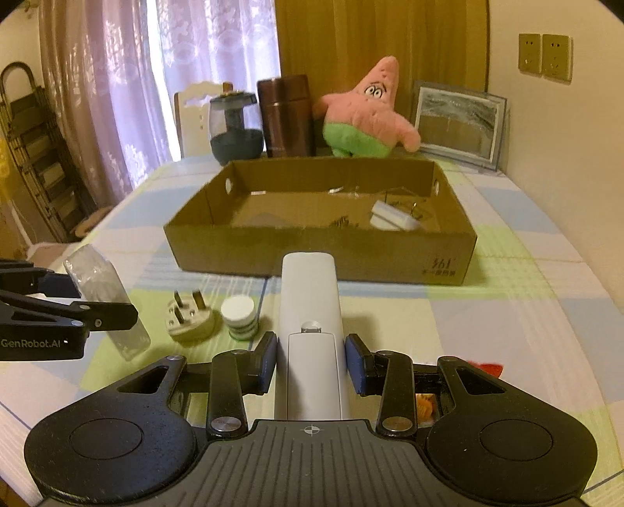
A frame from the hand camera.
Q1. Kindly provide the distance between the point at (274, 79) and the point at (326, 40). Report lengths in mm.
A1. 164

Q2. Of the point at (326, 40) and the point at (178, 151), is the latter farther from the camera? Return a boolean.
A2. True

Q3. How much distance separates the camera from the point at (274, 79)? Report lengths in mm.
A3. 488

